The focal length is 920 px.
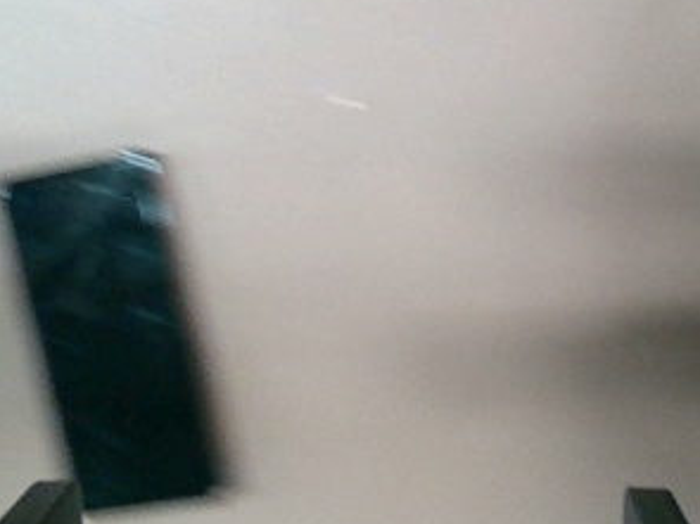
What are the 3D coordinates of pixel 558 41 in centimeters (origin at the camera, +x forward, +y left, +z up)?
(35.9, -8.4, 8.9)

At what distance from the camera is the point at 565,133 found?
1.204 feet

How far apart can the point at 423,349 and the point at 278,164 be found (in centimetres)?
10.0

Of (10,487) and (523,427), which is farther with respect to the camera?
(10,487)

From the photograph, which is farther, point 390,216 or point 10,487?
point 10,487

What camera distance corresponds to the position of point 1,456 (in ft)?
1.454

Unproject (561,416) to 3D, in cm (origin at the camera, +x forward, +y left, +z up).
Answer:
(39.5, -9.1, -6.6)

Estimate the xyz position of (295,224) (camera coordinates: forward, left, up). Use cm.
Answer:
(39.5, 2.3, 1.7)

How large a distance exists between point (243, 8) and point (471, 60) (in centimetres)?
9.7

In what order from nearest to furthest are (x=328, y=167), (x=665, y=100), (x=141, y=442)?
(x=665, y=100) → (x=328, y=167) → (x=141, y=442)

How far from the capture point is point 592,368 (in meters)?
0.388

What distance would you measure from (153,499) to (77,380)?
0.210 ft

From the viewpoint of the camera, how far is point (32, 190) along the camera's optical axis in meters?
0.410

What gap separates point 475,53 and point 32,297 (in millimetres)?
223

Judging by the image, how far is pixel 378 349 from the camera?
1.318ft

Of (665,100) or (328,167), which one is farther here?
(328,167)

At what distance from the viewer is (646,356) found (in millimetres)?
382

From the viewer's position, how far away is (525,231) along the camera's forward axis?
379mm

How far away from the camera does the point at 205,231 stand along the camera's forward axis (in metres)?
0.402

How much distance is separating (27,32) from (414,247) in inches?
7.42

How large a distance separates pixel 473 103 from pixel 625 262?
91mm

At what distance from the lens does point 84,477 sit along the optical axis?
438 millimetres

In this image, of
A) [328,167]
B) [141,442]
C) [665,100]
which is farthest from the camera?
[141,442]
